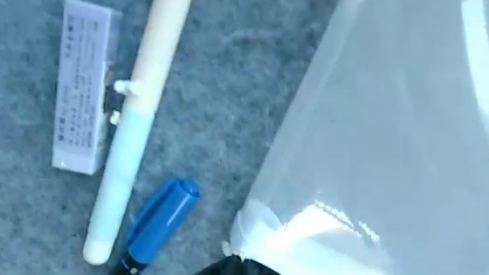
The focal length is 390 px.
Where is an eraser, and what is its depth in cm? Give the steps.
Pixel: (80, 83)
Edges: (73, 171), (93, 4)
Apparent size = √((93 - 73)² + (171 - 4)²) = 168 px
Actual size ≈ 6.0 cm
Distance = focal length · actual size / apparent size = 390 · 6.0 / 168 = 13.9 cm
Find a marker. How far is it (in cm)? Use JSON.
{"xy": [129, 255], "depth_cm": 16.8}
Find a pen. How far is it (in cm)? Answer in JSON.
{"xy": [133, 127], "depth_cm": 15.1}
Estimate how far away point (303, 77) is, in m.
0.155
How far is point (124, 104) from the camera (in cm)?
15.0
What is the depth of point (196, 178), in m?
0.167
